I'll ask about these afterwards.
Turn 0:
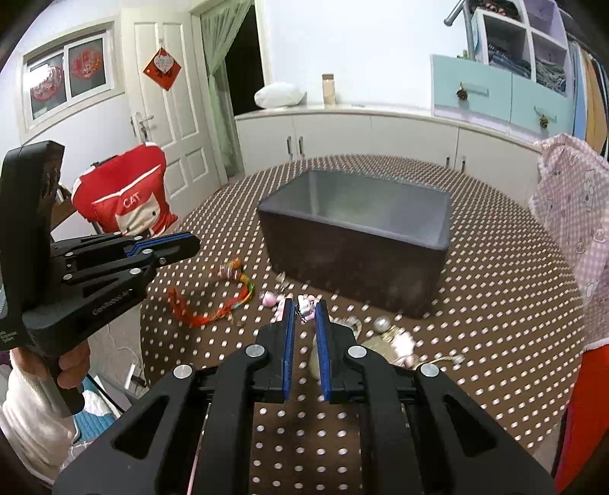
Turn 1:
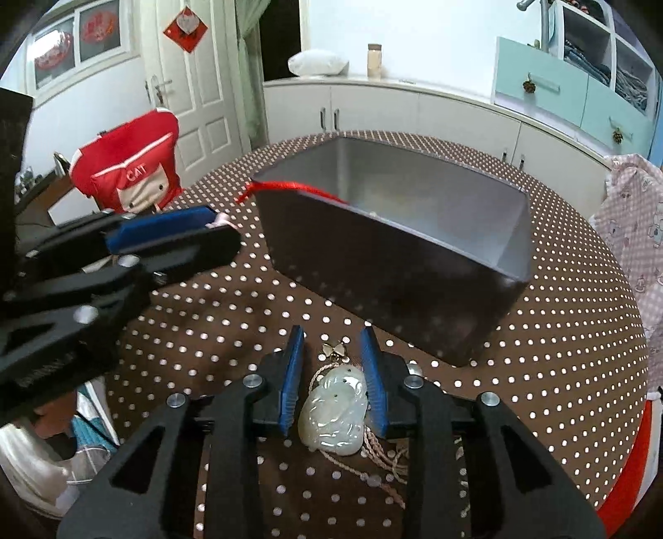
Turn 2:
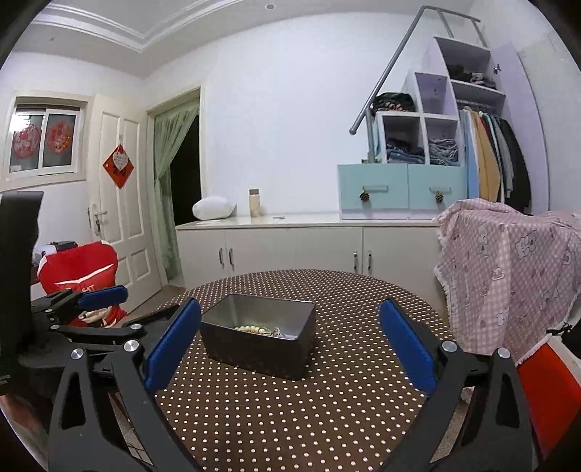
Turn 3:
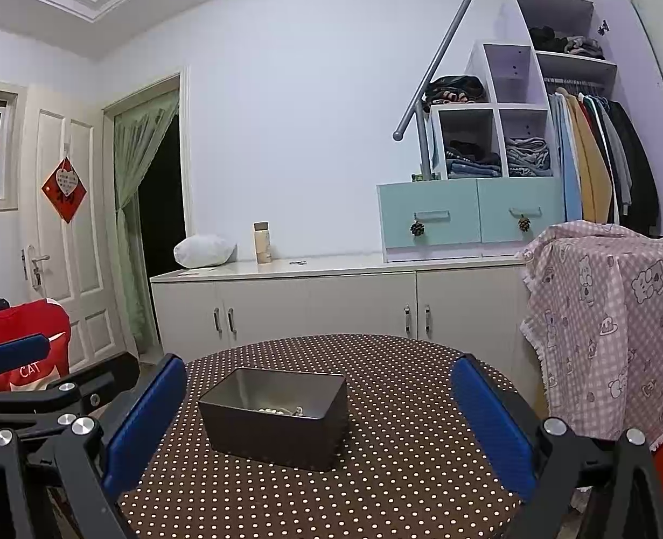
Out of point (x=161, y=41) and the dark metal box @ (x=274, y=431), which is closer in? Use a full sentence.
In the comparison between point (x=161, y=41) and the dark metal box @ (x=274, y=431), the closer to the camera is the dark metal box @ (x=274, y=431).
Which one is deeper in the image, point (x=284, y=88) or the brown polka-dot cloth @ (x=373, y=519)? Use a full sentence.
In this photo, of the brown polka-dot cloth @ (x=373, y=519) and point (x=284, y=88), the more distant one is point (x=284, y=88).
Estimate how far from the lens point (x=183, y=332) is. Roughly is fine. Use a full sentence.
The distance between the lens and point (x=183, y=332) is 135 centimeters.
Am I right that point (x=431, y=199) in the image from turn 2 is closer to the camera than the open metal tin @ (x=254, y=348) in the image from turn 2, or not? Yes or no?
no
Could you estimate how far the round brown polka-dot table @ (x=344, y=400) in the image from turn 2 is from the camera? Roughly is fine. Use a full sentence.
The distance between the lens and the round brown polka-dot table @ (x=344, y=400) in the image from turn 2 is 20 centimeters.
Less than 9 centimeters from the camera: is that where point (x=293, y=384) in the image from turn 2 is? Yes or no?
no
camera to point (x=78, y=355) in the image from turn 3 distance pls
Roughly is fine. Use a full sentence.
The distance between the lens and point (x=78, y=355) in the image from turn 3 is 157 centimeters.
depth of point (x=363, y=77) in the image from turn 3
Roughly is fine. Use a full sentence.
The distance between the lens and point (x=363, y=77) in the image from turn 3 is 145 centimeters.
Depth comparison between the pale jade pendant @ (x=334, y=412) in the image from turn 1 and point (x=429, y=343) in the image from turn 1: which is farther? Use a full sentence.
Given the pale jade pendant @ (x=334, y=412) in the image from turn 1 and point (x=429, y=343) in the image from turn 1, the farther one from the lens is point (x=429, y=343) in the image from turn 1.
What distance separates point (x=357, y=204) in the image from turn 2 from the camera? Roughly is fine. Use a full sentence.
Along the camera's viewing axis, point (x=357, y=204) in the image from turn 2 is 111 centimeters out.
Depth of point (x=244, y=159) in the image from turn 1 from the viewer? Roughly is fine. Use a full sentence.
Point (x=244, y=159) in the image from turn 1 lies at roughly 33 centimeters from the camera.
